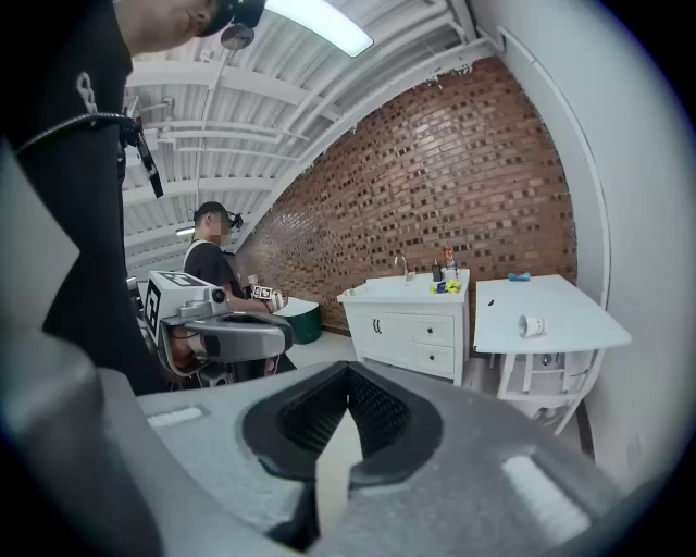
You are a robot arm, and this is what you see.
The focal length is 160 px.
I'd like to know how much farther the surface at (x=301, y=343) is than the surface at (x=434, y=178) from where the camera is.
A: 1.23 metres
B: 5.22 metres
C: 2.54 metres
D: 0.60 metres
-> A
Depth to the surface at (x=248, y=273), please.
A: 6.67 metres
B: 4.66 metres
-> B
Is the surface at (x=352, y=279) or the surface at (x=472, y=368) the nearer one?
A: the surface at (x=352, y=279)
B: the surface at (x=472, y=368)
-> B
